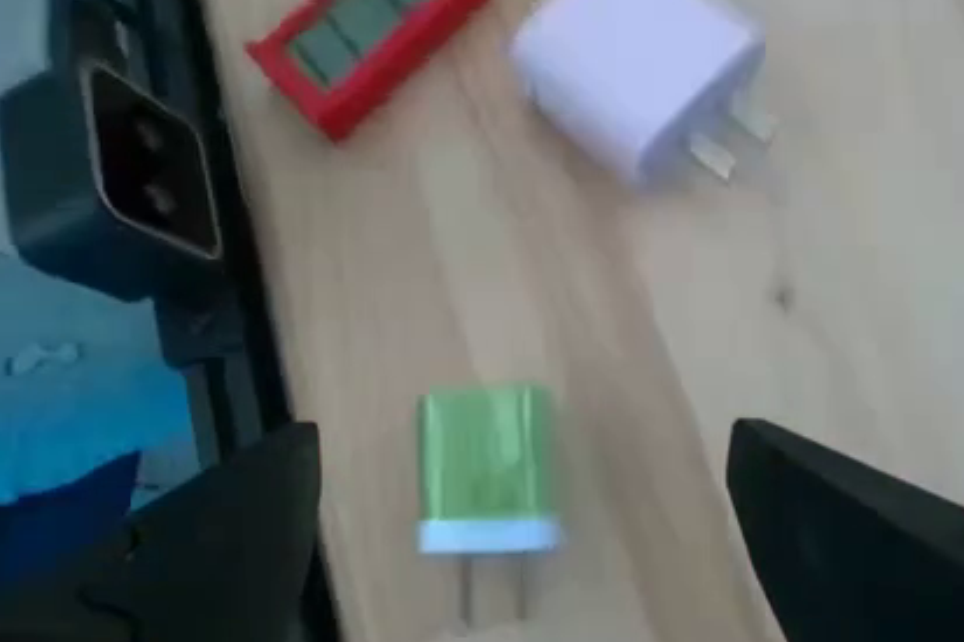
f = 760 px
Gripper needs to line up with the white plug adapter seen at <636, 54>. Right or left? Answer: right
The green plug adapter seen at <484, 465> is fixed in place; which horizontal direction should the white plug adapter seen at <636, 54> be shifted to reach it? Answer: left
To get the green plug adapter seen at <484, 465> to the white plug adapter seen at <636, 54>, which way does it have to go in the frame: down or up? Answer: up
